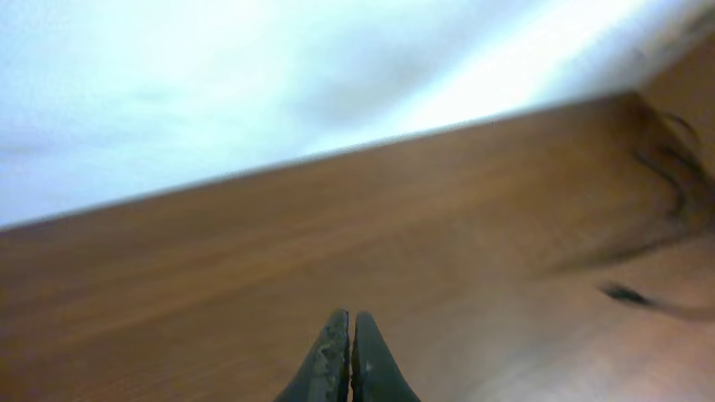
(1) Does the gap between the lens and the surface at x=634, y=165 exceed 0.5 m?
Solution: yes
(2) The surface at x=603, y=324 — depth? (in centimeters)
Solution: About 56.3 cm from the camera.
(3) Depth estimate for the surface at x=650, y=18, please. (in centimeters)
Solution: Estimated at 60.3 cm.
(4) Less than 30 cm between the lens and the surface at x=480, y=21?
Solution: no
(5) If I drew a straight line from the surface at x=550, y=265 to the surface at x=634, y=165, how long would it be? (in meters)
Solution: 0.387 m
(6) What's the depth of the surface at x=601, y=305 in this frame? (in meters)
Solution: 0.579 m.
